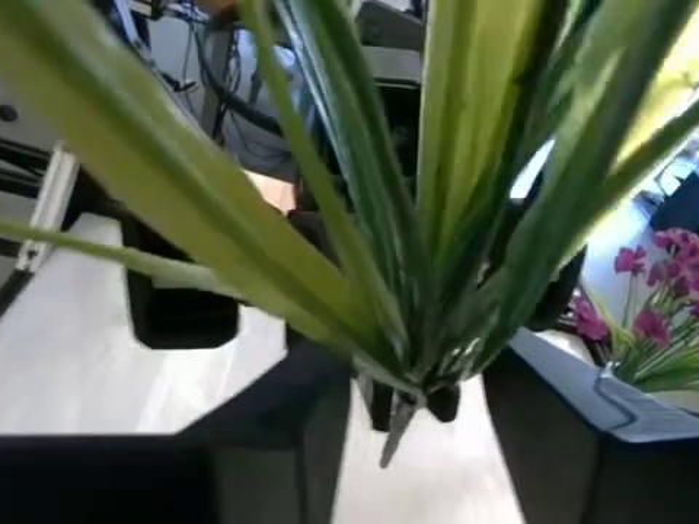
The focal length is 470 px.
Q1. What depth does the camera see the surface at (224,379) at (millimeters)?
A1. Looks like 487mm.

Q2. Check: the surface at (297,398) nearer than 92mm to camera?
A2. Yes

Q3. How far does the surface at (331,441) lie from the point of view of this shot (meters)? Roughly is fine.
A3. 0.08m or so.

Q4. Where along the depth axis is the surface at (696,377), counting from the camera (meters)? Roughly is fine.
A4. 0.40m, roughly.

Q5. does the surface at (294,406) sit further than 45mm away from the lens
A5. Yes

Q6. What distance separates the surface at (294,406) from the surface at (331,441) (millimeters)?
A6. Close to 16mm.

